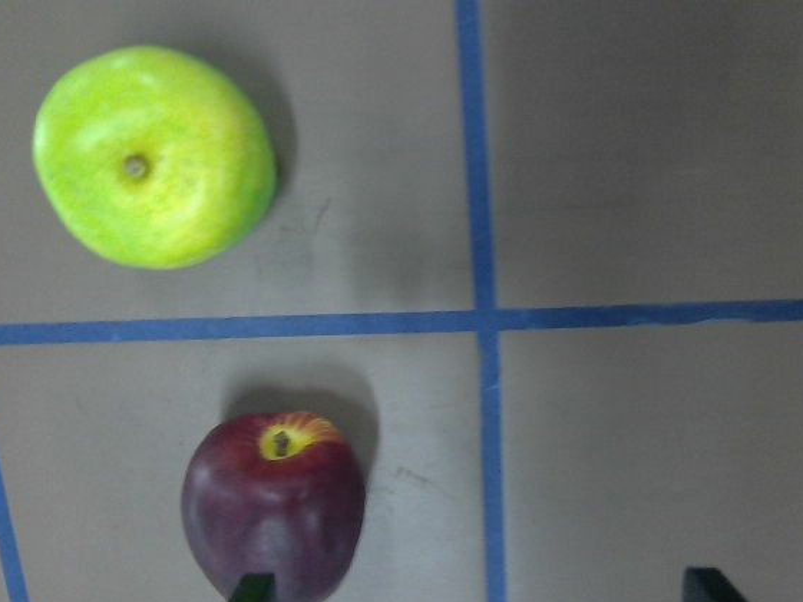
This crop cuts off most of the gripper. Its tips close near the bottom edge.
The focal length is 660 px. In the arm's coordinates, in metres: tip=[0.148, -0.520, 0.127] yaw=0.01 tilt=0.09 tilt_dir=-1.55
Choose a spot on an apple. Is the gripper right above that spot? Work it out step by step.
Apple: at (154, 154)
Where the gripper would land: (453, 414)
Error right in the picture ≈ -0.099 m
Error up in the picture ≈ 0.108 m
Picture right, in the arm's axes = (cos(yaw), sin(yaw)) = (cos(0.01), sin(0.01)) = (1.000, 0.010)
Picture up, in the arm's axes = (-sin(yaw), cos(yaw)) = (-0.010, 1.000)
Move = error right * picture right + error up * picture up = -0.099 * (1.000, 0.010) + 0.108 * (-0.010, 1.000) = (-0.100, 0.107) m
Target = tip + move = (0.148, -0.520) + (-0.100, 0.107) = (0.048, -0.413) m
Distance to move = sqrt((-0.100)^2 + 0.107^2) = 0.146 m
Lined up (within 0.02 m)? 0.146 >= 0.02, so no
